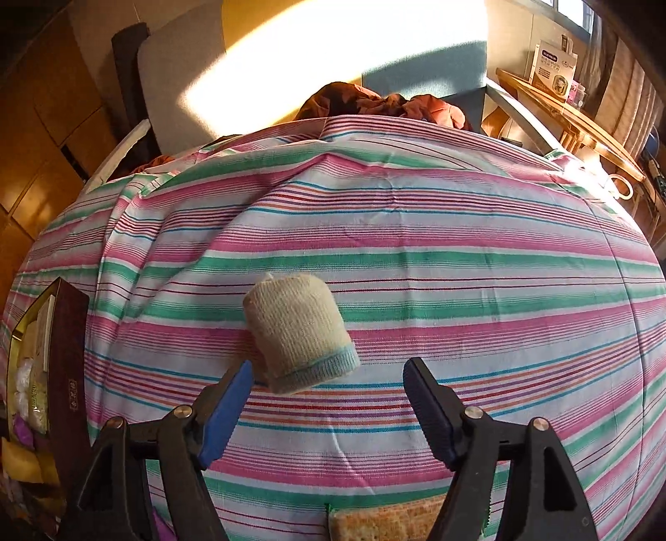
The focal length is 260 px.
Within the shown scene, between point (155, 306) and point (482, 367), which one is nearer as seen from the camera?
point (482, 367)

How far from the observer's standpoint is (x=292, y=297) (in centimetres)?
14.8

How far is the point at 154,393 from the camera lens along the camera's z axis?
0.162m

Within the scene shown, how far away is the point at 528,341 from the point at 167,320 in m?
0.303

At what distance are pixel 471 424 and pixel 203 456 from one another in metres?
0.084

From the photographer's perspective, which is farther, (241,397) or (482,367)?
(482,367)

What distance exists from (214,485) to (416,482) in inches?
5.50

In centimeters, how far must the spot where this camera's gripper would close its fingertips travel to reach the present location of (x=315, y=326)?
2.2

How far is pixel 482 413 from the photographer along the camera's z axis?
0.068 meters

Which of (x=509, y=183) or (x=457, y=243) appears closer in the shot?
(x=457, y=243)

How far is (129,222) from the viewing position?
25.0 centimetres

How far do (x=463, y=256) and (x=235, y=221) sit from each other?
0.202 metres

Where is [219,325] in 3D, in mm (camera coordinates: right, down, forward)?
(-84, 27, 187)

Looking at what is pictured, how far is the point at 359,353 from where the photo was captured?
172 millimetres

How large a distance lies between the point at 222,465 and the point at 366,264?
0.190 metres

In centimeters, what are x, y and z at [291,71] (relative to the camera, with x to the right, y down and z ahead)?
(-10.2, -62.1, 52.2)

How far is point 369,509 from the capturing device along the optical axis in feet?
0.393

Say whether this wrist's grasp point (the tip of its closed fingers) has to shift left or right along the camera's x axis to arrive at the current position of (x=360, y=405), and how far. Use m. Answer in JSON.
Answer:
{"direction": "right", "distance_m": 0.021}

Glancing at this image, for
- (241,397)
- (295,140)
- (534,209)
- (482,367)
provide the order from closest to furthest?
(241,397)
(482,367)
(534,209)
(295,140)

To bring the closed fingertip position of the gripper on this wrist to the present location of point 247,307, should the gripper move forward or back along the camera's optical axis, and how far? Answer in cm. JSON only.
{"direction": "forward", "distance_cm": 2.5}

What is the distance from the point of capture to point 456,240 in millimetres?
204

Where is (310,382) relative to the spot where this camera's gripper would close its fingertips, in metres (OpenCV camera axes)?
(-0.011, 0.014, 0.007)

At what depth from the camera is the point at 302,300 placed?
0.485ft

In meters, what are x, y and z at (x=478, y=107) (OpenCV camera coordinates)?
(0.447, -0.543, 0.512)

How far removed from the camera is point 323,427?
0.492 ft

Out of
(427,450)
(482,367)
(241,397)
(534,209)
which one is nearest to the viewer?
(241,397)

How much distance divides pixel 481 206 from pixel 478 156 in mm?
111
